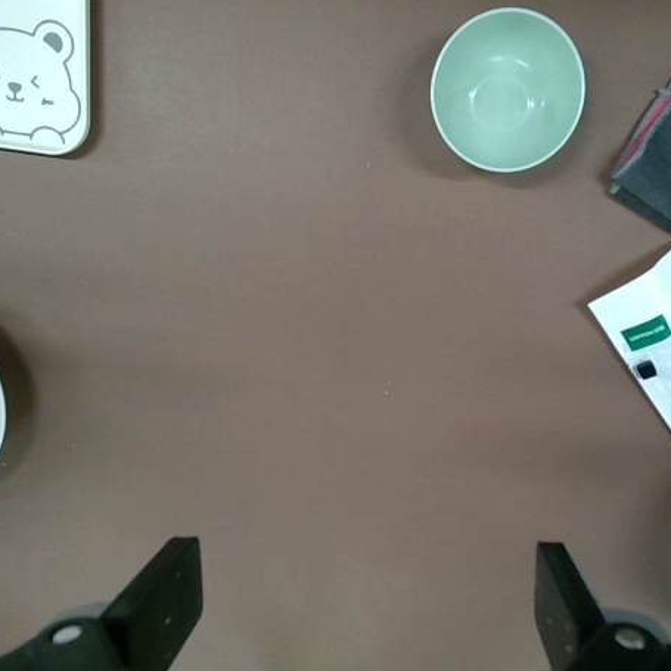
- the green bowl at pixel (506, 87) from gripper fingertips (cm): 43.2
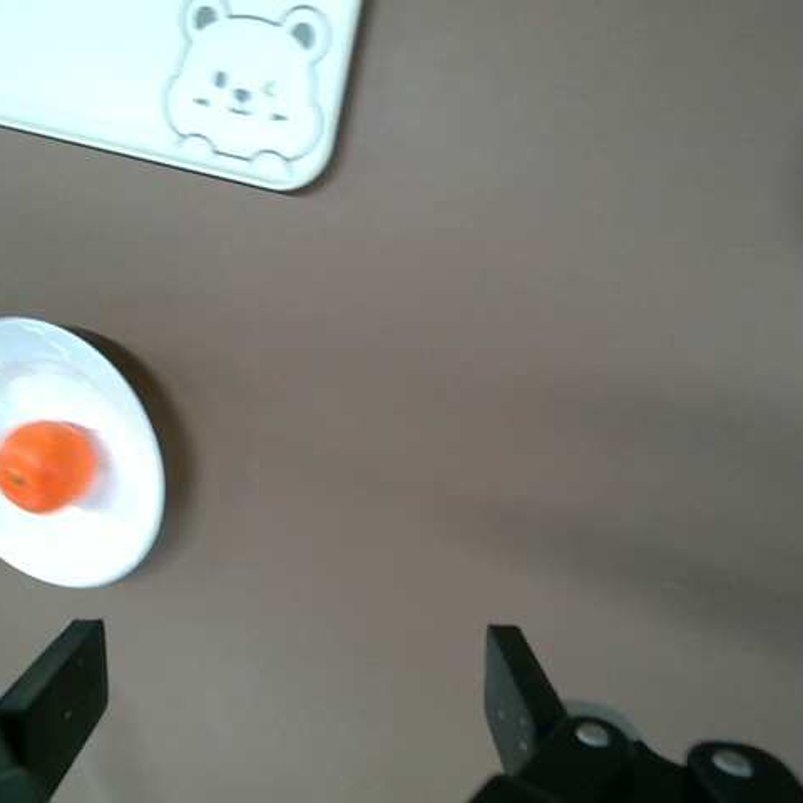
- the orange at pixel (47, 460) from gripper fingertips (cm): 38.6
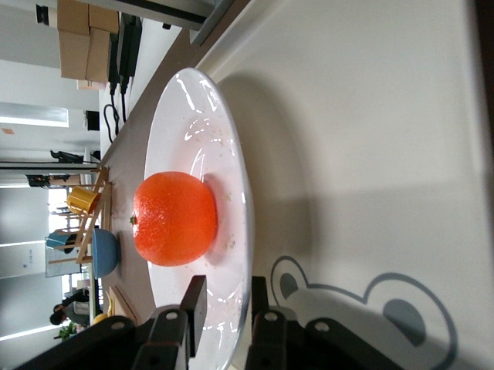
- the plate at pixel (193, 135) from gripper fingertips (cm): 14.2
